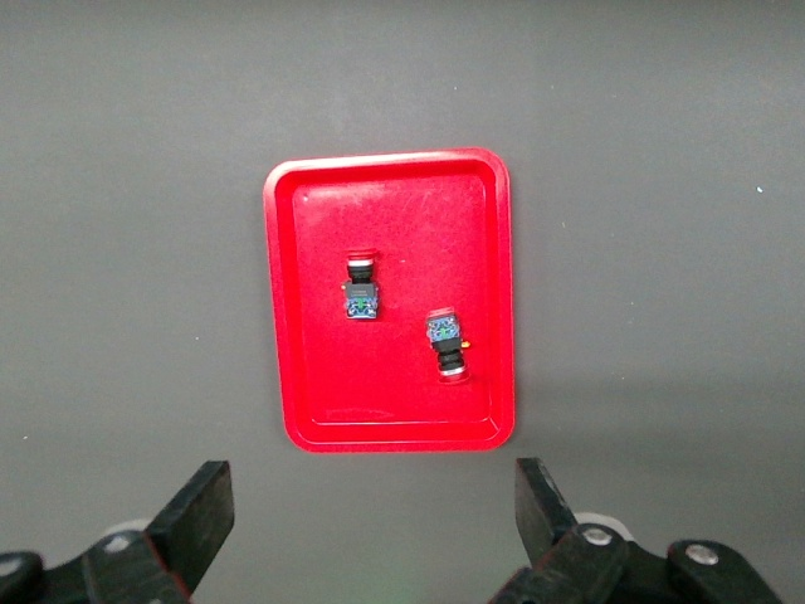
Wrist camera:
The lateral offset of the shallow red plastic tray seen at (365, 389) from the gripper fingertips is 39 millimetres to the left.
The shallow red plastic tray sits 577 millimetres from the camera.
